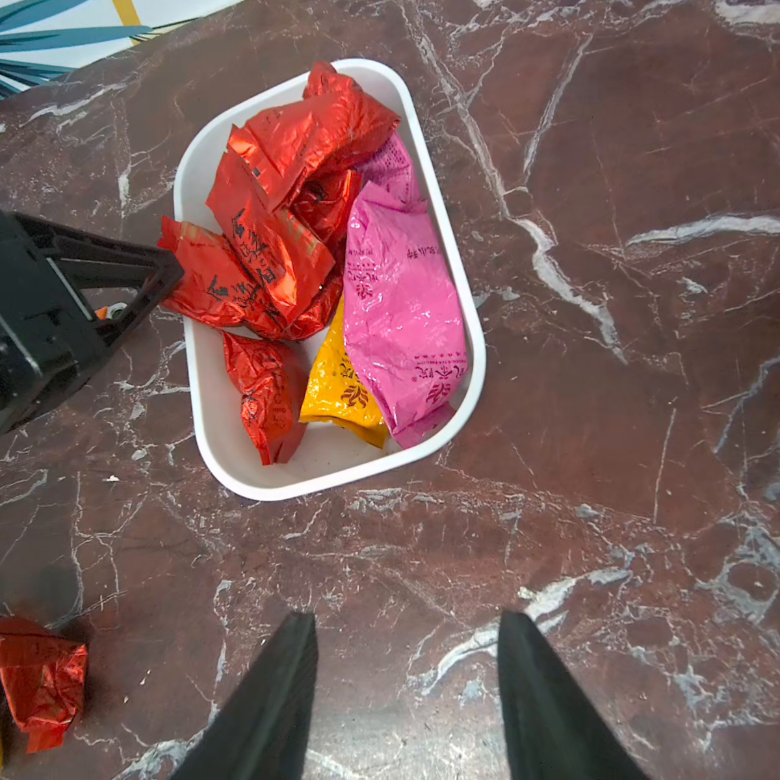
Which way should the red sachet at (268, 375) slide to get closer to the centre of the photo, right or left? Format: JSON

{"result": "right"}

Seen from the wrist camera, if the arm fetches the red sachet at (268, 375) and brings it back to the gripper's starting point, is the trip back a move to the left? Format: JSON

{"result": "no"}

